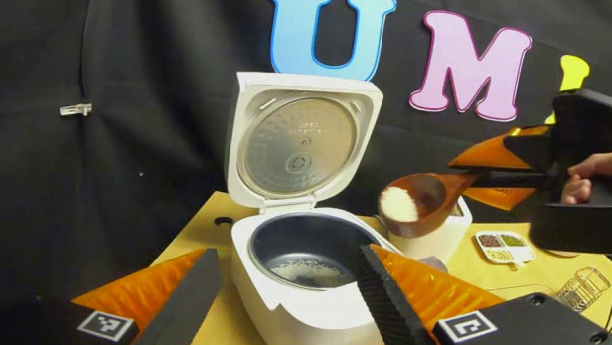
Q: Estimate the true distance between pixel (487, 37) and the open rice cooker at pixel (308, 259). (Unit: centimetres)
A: 76.9
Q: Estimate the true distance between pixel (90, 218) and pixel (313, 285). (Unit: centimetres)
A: 73.0
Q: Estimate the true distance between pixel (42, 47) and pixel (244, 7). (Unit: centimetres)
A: 54.0
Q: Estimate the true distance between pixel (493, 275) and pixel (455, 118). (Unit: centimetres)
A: 47.9
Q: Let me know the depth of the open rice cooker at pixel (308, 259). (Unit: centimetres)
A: 57.7
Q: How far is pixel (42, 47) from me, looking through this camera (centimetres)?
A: 50.8
